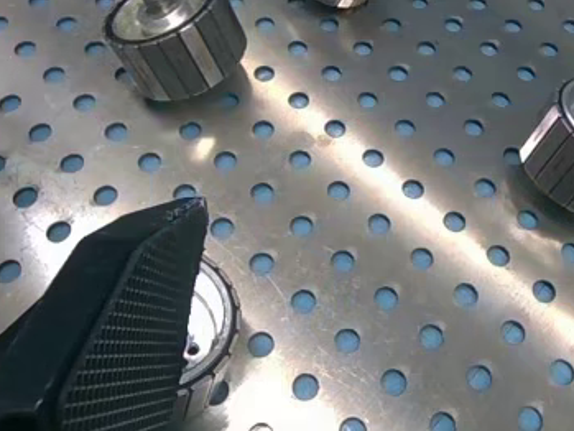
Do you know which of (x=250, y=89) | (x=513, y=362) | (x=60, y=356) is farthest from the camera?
(x=250, y=89)

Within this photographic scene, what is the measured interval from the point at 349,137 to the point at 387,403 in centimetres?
8.2

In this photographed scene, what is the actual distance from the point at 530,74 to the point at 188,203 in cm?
16.7

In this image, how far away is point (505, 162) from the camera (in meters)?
0.204

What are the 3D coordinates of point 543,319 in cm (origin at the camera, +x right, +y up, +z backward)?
(7.2, -2.9, -18.0)

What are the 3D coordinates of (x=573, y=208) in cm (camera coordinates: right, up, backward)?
(8.4, 0.2, -18.5)

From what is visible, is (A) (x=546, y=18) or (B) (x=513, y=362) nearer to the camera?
(B) (x=513, y=362)

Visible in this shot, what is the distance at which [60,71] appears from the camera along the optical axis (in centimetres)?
21.6

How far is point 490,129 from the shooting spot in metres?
0.210

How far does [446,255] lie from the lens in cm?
18.8

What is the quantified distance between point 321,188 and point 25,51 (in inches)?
4.31

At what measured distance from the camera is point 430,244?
19.0cm

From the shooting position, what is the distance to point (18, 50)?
22.0 centimetres

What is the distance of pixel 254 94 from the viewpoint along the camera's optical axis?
8.41 inches

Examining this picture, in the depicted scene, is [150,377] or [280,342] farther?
[280,342]

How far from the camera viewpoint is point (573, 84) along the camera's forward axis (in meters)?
0.186

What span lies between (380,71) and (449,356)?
0.099 meters

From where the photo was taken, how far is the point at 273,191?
0.197 meters

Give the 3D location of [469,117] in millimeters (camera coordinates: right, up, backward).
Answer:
(61, 33, -212)

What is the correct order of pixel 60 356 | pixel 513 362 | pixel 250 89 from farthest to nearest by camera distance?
pixel 250 89, pixel 513 362, pixel 60 356

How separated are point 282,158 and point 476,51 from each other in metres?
0.084

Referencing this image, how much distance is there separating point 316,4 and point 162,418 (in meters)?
0.181
